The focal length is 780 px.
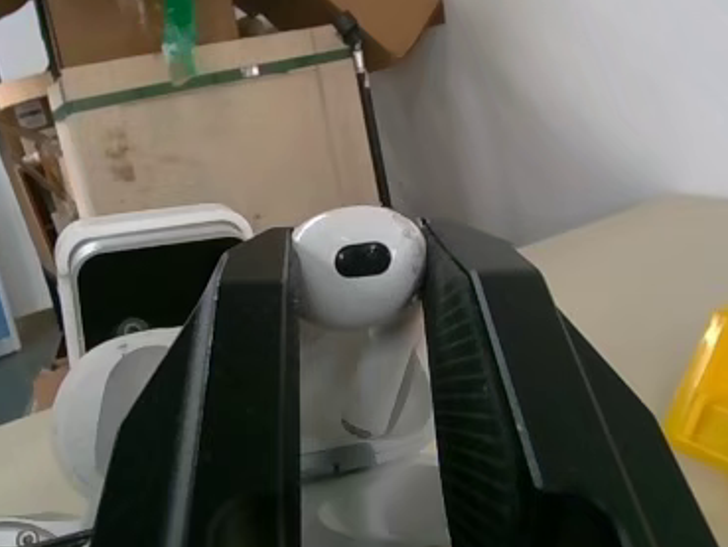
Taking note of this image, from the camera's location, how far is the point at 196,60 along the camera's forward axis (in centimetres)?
96.1

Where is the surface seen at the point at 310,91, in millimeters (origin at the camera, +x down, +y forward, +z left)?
(-248, 1038, 73)

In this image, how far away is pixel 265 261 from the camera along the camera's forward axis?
85 mm

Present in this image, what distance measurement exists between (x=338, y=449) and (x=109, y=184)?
869mm

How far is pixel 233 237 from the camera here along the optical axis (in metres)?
0.207

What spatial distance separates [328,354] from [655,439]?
51mm

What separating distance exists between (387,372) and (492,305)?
40 millimetres

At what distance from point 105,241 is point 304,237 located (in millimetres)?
114

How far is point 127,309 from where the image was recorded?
201 millimetres

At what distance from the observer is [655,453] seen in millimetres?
66

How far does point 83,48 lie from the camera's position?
93.9 cm

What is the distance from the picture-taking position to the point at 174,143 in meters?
0.962

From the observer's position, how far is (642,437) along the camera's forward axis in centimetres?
6.6

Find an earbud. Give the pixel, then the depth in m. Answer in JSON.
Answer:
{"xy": [362, 261], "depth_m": 0.095}

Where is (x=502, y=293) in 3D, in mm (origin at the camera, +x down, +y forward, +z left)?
(2, 75, -13)
